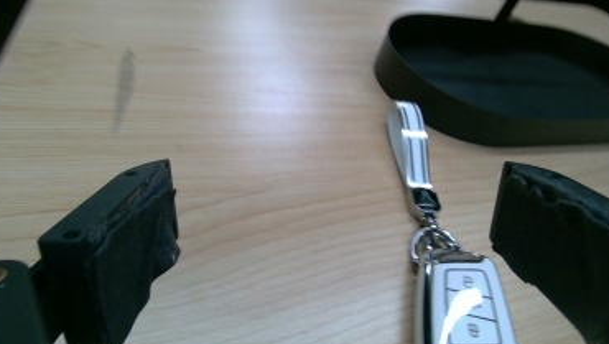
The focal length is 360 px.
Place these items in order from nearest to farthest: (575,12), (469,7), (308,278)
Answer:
(308,278) → (469,7) → (575,12)

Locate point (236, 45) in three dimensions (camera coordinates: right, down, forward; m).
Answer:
(-0.057, -0.105, 0.294)

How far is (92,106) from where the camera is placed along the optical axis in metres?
0.211

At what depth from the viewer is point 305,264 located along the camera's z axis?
169mm

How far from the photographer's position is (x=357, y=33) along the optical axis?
35.9 cm

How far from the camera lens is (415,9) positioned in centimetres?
44.6

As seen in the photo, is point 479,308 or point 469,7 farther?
point 469,7

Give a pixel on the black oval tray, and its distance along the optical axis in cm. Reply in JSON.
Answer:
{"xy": [525, 81], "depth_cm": 35.9}

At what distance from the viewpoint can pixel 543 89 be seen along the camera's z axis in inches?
13.93

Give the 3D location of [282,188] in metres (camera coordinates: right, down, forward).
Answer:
(-0.012, 0.009, 0.198)

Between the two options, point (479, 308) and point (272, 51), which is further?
point (272, 51)

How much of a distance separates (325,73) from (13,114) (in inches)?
8.25

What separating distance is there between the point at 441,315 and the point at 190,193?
0.130m

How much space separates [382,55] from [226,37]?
0.132 m

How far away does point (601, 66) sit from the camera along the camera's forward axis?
0.394 m

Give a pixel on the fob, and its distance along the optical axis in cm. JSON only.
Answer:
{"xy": [466, 315], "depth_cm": 15.0}

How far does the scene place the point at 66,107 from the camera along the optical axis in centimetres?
20.6

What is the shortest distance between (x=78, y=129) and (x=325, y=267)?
15.5 centimetres

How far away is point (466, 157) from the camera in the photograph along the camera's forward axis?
25.5 cm
